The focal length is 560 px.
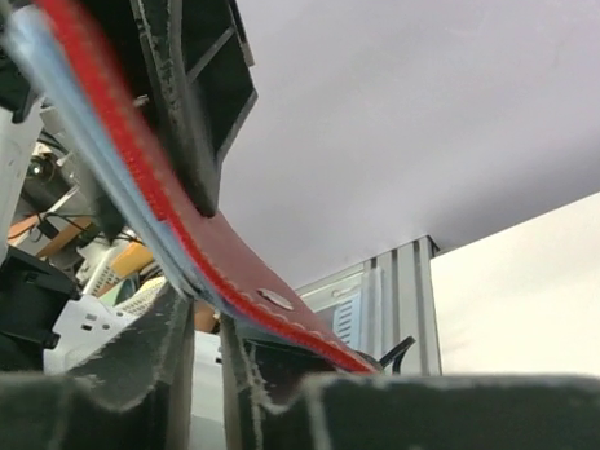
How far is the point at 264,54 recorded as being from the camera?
0.60m

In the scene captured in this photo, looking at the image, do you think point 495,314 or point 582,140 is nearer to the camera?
point 495,314

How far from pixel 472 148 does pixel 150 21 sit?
0.56 meters

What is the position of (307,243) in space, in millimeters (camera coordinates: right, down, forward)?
(7, 24, 754)

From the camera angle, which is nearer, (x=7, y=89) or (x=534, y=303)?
(x=7, y=89)

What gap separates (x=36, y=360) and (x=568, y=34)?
21.47 inches

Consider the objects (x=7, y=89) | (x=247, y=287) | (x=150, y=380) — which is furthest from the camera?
(x=7, y=89)

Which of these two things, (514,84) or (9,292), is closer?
(9,292)

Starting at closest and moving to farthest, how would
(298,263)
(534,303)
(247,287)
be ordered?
(247,287) < (534,303) < (298,263)

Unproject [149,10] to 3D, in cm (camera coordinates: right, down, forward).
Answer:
(-3.7, -5.3, 13.4)

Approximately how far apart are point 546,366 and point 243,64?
0.42 metres

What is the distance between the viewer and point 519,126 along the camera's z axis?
0.62 meters

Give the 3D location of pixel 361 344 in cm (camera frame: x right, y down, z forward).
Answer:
(6.6, 13.4, 65.0)

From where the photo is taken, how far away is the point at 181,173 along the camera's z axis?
125 mm

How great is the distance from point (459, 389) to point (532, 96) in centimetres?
62.0

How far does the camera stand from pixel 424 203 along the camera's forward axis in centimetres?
69.5

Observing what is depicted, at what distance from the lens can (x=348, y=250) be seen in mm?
752

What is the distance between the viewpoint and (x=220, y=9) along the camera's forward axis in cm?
17.5

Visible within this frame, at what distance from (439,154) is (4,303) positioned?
1.558 ft

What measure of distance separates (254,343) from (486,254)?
0.58m

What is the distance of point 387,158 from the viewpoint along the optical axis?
66.2 centimetres

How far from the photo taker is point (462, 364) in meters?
0.55

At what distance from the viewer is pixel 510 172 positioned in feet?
2.15
